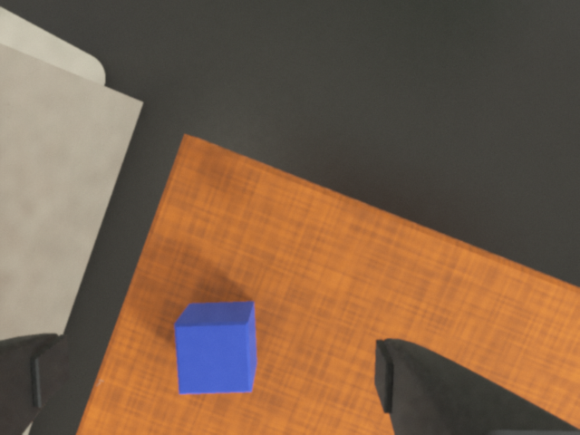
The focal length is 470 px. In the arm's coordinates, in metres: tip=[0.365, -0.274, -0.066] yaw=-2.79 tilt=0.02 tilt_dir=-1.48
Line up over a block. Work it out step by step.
Block: at (216, 348)
Going straight down, the gripper lands at: (231, 331)
Gap right in the picture ≈ -0.005 m
Gap up in the picture ≈ -0.007 m
Picture right, in the arm's axes = (cos(yaw), sin(yaw)) = (cos(-2.79), sin(-2.79)) = (-0.939, -0.344)
Picture up, in the arm's axes = (-sin(yaw), cos(yaw)) = (0.344, -0.939)
Move = gap right × picture right + gap up × picture up = -0.005 × (-0.939, -0.344) + (-0.007) × (0.344, -0.939) = (0.002, 0.008) m
New position = tip + move = (0.365, -0.274) + (0.002, 0.008) = (0.367, -0.266) m
Length of the move = √(0.002² + 0.008²) = 0.008 m
Already lined up (within 0.02 m)? 0.008 < 0.02, so yes
